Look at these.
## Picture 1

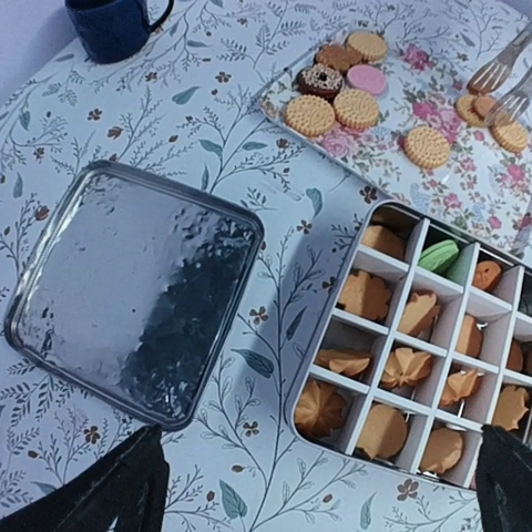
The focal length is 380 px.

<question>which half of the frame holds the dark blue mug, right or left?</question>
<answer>Left</answer>
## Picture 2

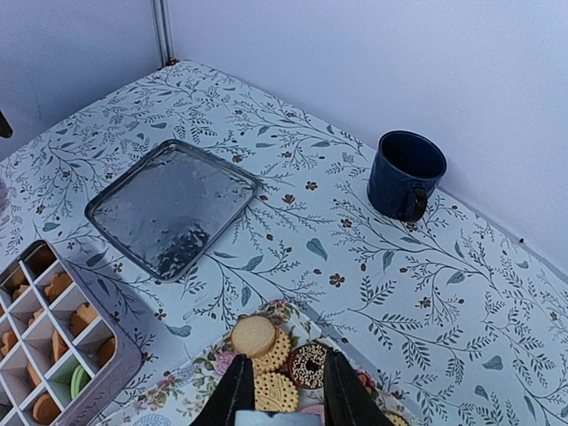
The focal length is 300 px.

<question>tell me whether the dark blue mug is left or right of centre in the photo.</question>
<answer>Right</answer>
